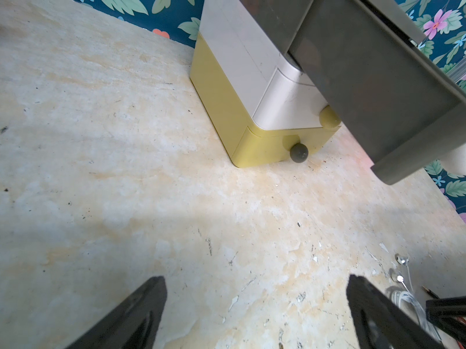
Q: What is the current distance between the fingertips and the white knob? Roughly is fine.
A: about 197 millimeters
